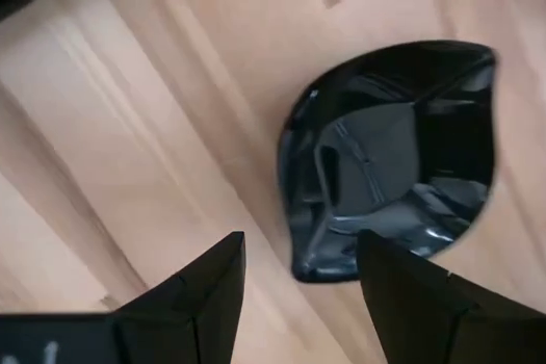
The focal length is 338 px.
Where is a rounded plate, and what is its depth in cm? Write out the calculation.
Pixel: (395, 156)
Endpoints: (278, 162), (494, 162)
Size in pixels = 494 - 278 = 216 px
Real size ~ 8.0 cm
Distance = focal length * real size / size in pixels = 338 * 8.0 / 216 = 12.5 cm
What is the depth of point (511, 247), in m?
0.17
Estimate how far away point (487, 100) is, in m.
0.12
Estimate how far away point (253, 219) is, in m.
0.14
